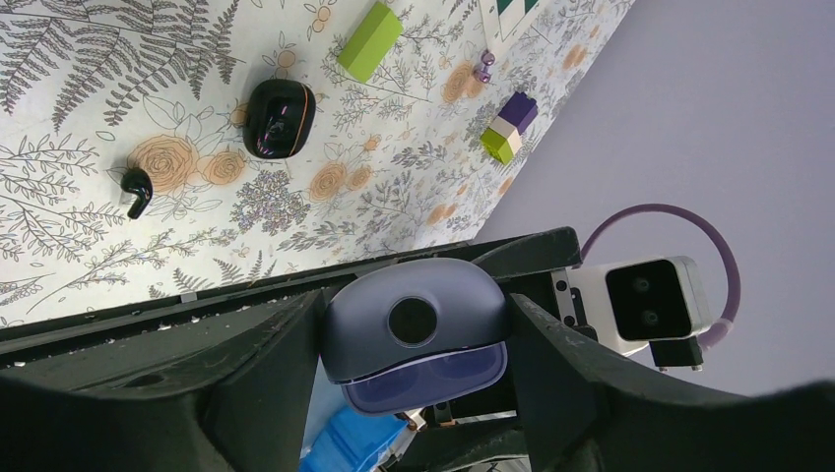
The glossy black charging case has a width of 4.1 cm.
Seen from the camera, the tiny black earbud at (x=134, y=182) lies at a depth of 22.7 cm.
